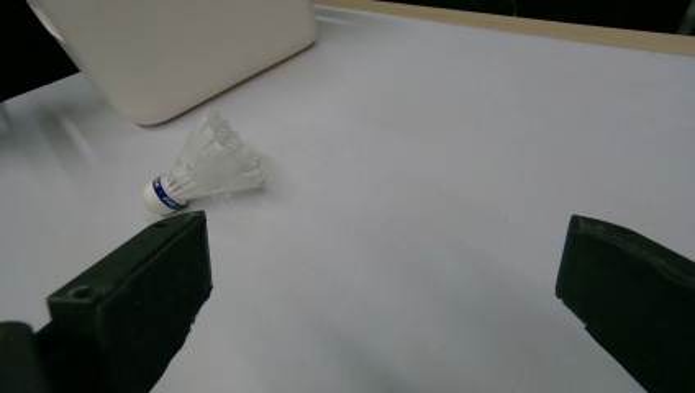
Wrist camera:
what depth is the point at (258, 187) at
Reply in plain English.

Maybe 25.8 cm.

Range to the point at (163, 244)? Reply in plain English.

7.3 cm or so.

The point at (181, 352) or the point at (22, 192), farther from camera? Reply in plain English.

The point at (22, 192), it's more distant.

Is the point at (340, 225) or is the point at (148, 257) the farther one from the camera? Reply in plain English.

That's the point at (340, 225).

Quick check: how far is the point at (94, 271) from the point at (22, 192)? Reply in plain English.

Around 35.4 cm, point to point.

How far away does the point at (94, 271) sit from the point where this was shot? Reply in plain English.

The point at (94, 271) sits about 6.3 cm away.

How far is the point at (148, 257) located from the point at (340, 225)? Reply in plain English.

roughly 15.5 cm

